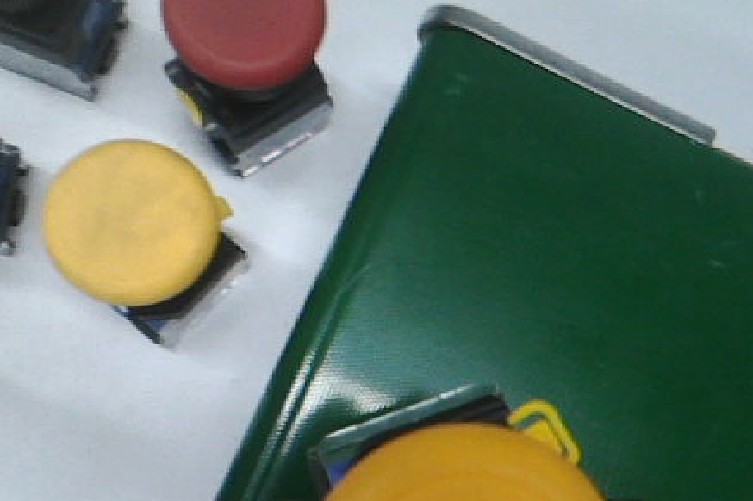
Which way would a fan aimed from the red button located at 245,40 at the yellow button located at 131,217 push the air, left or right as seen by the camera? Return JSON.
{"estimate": "left"}

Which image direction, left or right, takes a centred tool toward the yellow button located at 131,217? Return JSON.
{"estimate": "left"}

